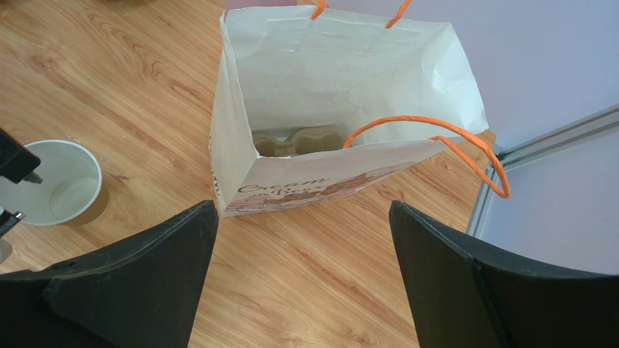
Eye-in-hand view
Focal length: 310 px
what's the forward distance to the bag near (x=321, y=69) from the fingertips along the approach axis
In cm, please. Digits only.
21.1
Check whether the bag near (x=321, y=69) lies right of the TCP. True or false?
True.
